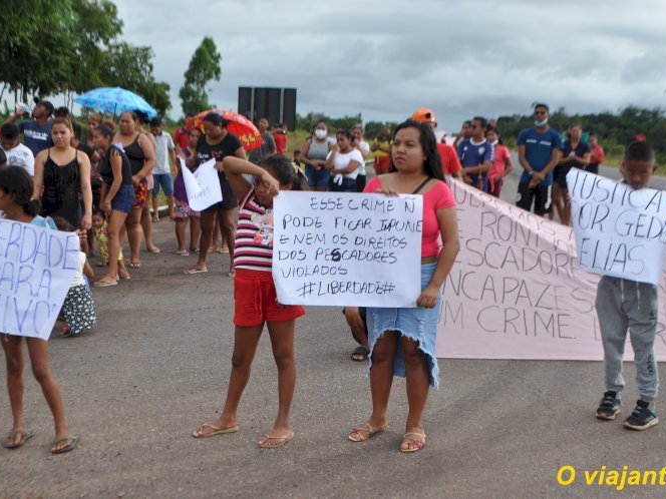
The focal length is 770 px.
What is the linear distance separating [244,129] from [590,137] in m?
10.4

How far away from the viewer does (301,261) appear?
4.20 m

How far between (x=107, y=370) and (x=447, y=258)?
9.30 feet

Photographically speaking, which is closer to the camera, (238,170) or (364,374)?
(238,170)

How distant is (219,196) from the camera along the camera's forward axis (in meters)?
8.19

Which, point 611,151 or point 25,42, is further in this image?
point 611,151

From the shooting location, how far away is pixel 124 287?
860 centimetres

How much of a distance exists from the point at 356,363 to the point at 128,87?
45767 millimetres

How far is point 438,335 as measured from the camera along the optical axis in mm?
6122

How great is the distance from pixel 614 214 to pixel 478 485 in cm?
199

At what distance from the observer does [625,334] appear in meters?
4.94

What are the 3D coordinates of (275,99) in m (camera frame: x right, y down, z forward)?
(-1.43, -3.73, 19.11)

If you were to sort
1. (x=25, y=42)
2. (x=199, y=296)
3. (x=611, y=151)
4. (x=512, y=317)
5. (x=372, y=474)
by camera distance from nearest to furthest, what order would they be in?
1. (x=372, y=474)
2. (x=512, y=317)
3. (x=199, y=296)
4. (x=25, y=42)
5. (x=611, y=151)

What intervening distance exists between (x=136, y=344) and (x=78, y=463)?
2429 millimetres

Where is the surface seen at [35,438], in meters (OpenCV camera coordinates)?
(-1.66, 1.05, 4.28)

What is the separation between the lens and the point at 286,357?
4.28 metres

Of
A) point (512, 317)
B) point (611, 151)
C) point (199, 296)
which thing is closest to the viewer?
point (512, 317)

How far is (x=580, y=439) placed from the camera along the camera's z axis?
4.50 m

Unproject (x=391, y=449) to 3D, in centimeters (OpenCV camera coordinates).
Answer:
(32, 111, 426)

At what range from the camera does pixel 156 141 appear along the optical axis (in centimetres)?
1289

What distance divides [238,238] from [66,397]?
172cm

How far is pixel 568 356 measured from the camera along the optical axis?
6.08m

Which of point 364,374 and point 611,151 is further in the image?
point 611,151
